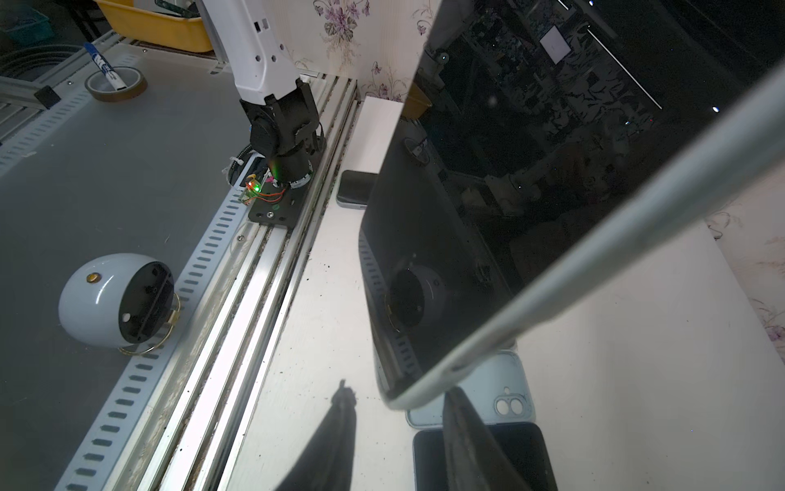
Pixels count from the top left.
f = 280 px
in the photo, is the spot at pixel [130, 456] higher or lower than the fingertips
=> Lower
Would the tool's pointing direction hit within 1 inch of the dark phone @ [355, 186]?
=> No
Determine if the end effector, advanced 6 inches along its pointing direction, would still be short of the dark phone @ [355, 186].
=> Yes
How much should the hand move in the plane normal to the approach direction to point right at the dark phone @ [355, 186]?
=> 2.6 inches to the left, 1.7 inches down
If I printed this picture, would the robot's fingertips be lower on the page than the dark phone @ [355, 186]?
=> Yes
